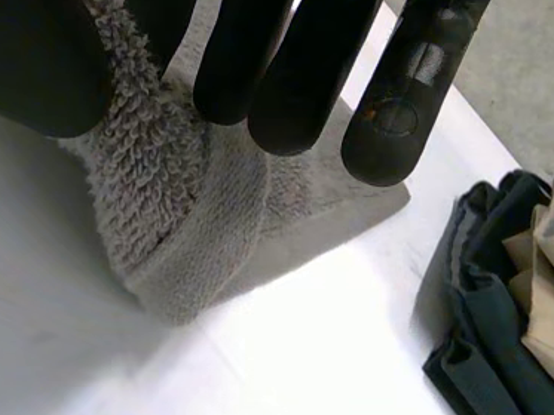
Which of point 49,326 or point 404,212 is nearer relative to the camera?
point 49,326

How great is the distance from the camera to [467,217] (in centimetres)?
39.1

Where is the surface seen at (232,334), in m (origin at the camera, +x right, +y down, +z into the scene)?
(-0.016, 0.043, 0.204)

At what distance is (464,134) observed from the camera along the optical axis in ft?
1.875

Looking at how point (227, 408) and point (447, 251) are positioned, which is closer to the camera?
point (227, 408)

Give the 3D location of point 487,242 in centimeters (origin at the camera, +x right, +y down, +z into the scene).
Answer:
(11.7, 1.9, 34.8)

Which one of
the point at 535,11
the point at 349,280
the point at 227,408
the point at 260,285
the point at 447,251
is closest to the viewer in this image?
the point at 227,408

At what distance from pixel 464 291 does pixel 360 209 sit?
0.227 feet

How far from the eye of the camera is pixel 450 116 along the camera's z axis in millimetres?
572

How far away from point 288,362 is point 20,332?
0.336ft

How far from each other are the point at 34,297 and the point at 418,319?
202 mm

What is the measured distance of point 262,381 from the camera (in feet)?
0.667

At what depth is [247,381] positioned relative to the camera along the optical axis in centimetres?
19.8

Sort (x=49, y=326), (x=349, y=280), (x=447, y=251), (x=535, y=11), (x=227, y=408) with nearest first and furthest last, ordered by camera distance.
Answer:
(x=49, y=326) → (x=227, y=408) → (x=349, y=280) → (x=447, y=251) → (x=535, y=11)

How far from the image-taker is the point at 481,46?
0.641m

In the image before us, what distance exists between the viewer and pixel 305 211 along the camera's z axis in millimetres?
274

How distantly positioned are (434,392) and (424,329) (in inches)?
1.32

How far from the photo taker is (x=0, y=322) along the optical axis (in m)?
0.145

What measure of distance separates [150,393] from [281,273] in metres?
0.087

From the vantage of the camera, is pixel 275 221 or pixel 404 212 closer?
pixel 275 221

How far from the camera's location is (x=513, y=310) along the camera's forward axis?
26.4 cm

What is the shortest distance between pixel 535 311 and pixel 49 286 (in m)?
0.196

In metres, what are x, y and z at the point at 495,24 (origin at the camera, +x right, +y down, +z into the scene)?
(0.226, -0.192, 0.628)
